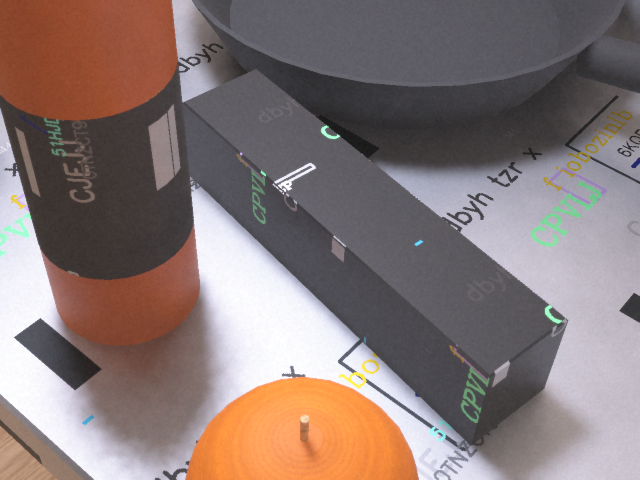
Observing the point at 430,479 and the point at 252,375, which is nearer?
the point at 430,479

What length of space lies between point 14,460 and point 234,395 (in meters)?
1.12

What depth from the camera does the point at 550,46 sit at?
0.51m

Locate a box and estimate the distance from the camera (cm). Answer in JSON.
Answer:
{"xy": [374, 254], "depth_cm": 35.0}

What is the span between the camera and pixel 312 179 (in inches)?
14.85

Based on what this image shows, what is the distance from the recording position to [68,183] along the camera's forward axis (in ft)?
1.01

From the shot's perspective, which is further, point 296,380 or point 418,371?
point 418,371

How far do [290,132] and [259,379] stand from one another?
0.10 meters

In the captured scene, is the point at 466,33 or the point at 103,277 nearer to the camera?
the point at 103,277

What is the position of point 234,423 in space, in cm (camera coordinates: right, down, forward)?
(-2.5, 5.4, 27.8)

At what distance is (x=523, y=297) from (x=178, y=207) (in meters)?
0.13

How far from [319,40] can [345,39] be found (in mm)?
14

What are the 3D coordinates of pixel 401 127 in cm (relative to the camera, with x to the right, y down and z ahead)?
(4.0, -5.6, 46.6)

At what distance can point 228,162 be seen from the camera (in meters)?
0.40

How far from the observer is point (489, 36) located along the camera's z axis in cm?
51.9

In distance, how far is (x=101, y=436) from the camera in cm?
34.5

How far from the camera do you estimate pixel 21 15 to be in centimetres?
26.8

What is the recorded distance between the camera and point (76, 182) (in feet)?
1.01
